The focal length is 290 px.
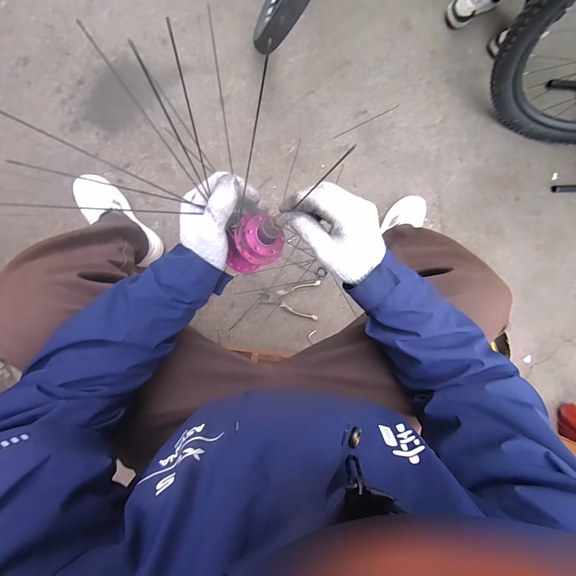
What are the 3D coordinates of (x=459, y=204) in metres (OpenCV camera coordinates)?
(0.577, -0.281, 0.959)

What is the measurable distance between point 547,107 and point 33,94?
1689 mm

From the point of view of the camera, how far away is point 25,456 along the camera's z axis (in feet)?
0.731

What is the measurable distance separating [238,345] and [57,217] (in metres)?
0.602

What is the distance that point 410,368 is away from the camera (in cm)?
38.2

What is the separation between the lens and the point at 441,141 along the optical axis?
0.953m

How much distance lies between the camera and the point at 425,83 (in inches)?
37.52

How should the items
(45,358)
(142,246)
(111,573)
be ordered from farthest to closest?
1. (142,246)
2. (45,358)
3. (111,573)

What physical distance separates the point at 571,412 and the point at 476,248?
0.615m

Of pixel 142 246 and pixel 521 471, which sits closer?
pixel 521 471

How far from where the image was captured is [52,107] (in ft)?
2.543

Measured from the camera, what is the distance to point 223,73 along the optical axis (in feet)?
2.760

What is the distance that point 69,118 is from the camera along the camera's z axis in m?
0.783

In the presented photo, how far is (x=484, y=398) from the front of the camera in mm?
313

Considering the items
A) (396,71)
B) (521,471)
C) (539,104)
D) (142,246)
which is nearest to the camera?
(521,471)

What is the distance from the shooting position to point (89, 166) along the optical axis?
79.5 centimetres

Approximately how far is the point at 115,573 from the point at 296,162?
0.917 metres

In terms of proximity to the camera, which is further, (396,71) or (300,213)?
(396,71)

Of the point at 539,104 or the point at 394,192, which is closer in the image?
the point at 394,192

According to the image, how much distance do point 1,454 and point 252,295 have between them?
654mm

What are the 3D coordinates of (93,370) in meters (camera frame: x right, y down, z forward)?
(-0.207, 0.088, 0.304)

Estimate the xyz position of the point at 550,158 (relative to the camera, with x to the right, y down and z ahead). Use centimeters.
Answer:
(92.6, -45.7, 100.4)

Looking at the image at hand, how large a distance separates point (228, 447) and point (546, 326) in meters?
1.225
